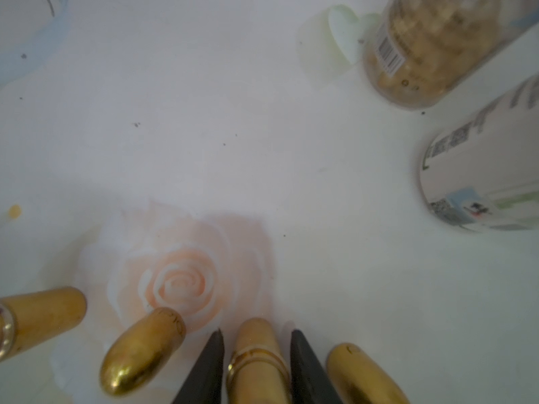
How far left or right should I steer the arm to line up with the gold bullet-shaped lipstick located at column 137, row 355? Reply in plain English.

The arm's lateral step to align the jaws with the gold bullet-shaped lipstick located at column 137, row 355 is 3.7 centimeters to the left.

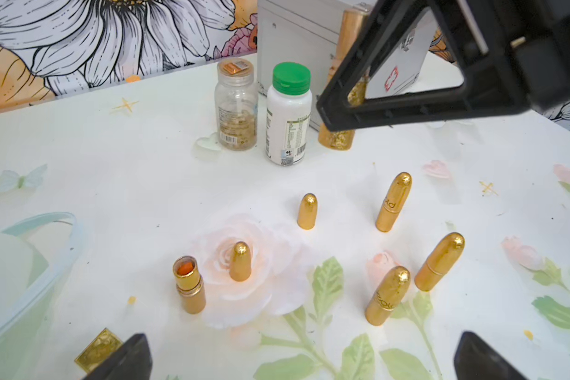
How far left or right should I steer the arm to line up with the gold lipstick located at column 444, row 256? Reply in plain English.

The arm's lateral step to align the jaws with the gold lipstick located at column 444, row 256 is 11.5 centimeters to the right.

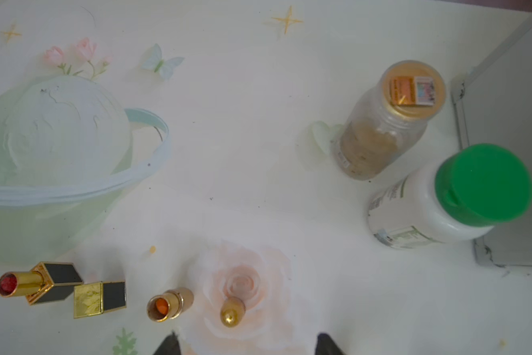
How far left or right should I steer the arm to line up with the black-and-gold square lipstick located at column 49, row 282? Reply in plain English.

The arm's lateral step to align the jaws with the black-and-gold square lipstick located at column 49, row 282 is 15.7 centimeters to the left.

